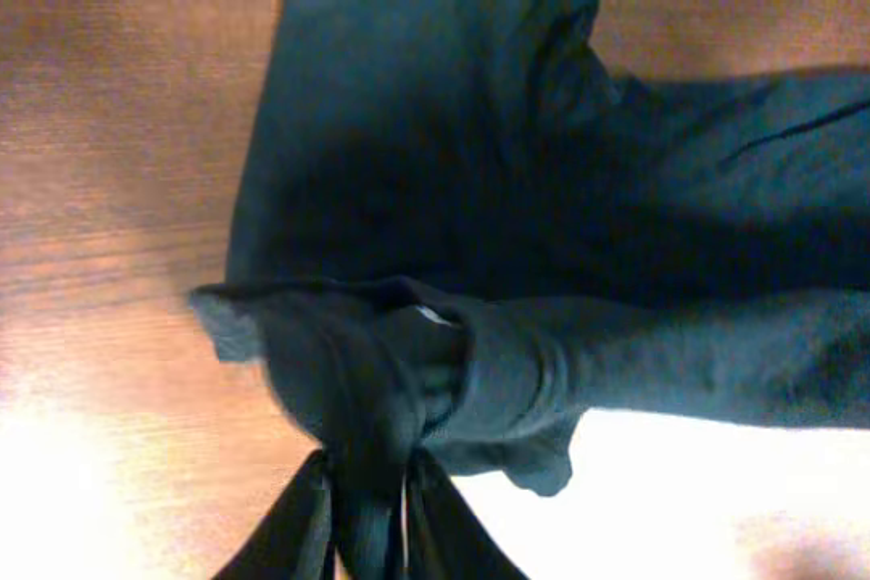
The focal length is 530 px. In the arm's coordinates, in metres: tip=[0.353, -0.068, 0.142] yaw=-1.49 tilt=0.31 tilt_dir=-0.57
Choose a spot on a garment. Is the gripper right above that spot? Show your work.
Garment: pixel (546, 239)
Where the gripper would land: (309, 296)
Error right in the picture ~ 0.118 m
Error up in the picture ~ 0.026 m
Picture right, in the arm's axes = (cos(yaw), sin(yaw)) = (cos(-1.49), sin(-1.49)) = (0.081, -0.997)
Picture up, in the arm's axes = (-sin(yaw), cos(yaw)) = (0.997, 0.081)
Move = error right * picture right + error up * picture up = 0.118 * (0.081, -0.997) + 0.026 * (0.997, 0.081) = (0.035, -0.116) m
Goal = tip + move = (0.353, -0.068) + (0.035, -0.116) = (0.388, -0.184) m
Length of the move = sqrt(0.035**2 + (-0.116)**2) = 0.121 m
Lined up (within 0.02 m)? 0.121 >= 0.02, so no
